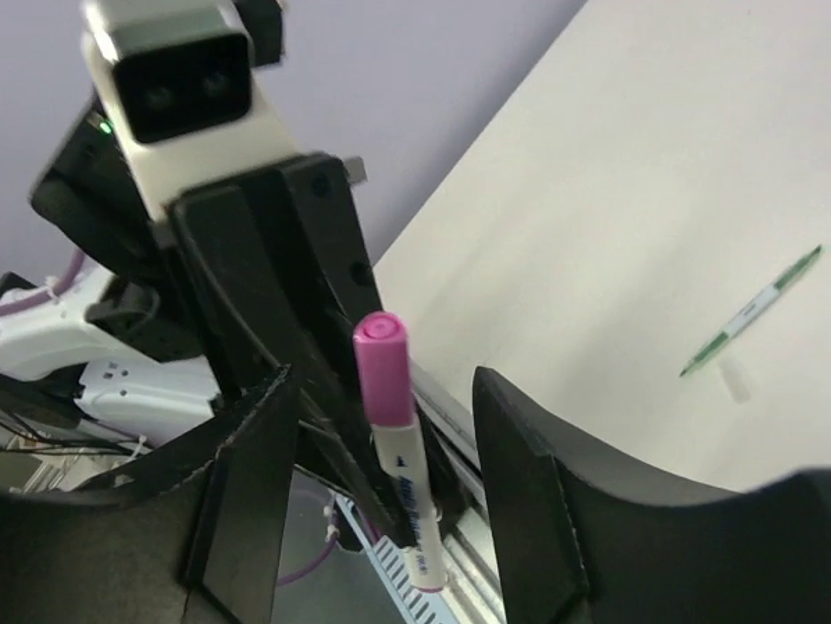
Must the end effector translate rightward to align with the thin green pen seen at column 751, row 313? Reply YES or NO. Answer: YES.
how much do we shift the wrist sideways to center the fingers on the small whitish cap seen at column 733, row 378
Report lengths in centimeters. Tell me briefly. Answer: 25.5 cm right, more or less.
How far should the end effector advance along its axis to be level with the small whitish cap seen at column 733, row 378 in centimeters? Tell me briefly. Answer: Looks like 13.7 cm.
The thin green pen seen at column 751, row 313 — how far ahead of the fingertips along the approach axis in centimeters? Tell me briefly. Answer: 18.3 cm along the approach axis.
